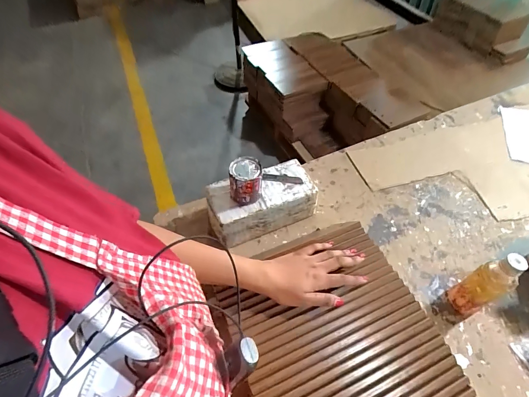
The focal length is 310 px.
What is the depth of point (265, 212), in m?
0.63
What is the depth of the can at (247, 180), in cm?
61.1
